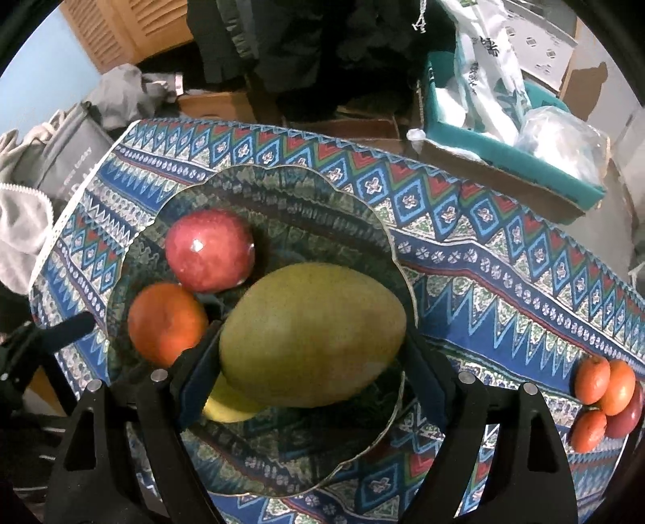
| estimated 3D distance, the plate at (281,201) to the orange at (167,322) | 0.136 m |
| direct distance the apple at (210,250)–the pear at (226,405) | 0.101 m |
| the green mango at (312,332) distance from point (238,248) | 0.105 m |
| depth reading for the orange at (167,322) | 0.140 m |
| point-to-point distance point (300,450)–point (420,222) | 0.198 m |
